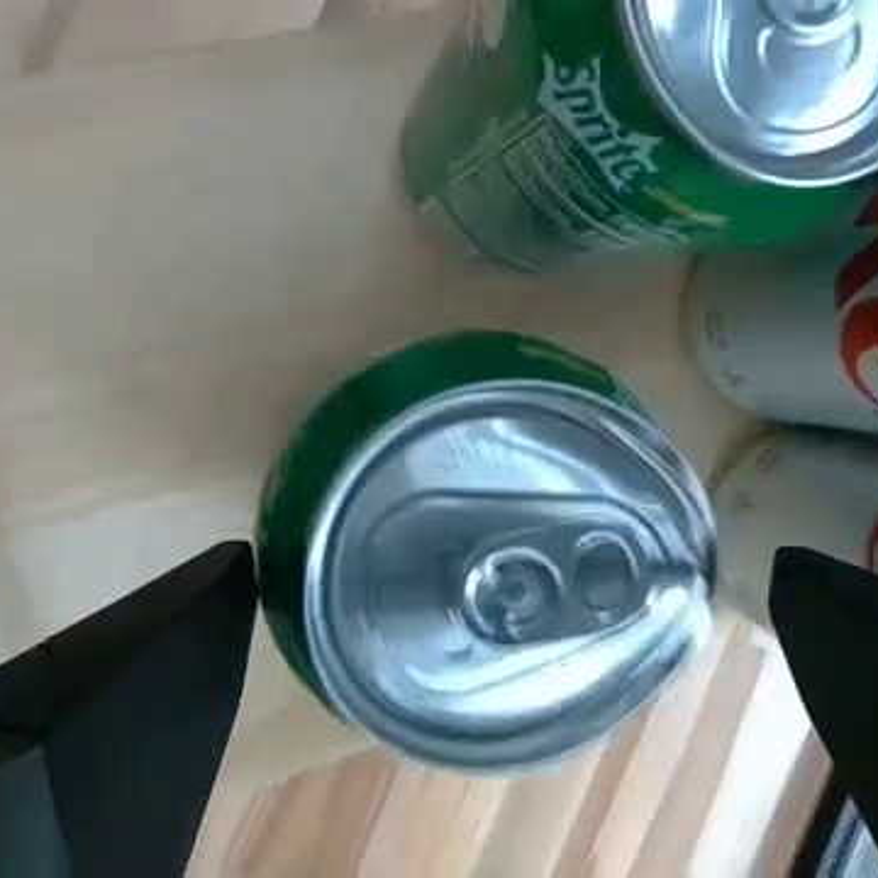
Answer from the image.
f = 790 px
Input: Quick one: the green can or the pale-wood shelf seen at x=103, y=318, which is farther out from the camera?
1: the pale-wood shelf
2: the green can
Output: 1: the pale-wood shelf
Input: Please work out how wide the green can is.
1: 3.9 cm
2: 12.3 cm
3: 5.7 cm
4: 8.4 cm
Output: 3: 5.7 cm
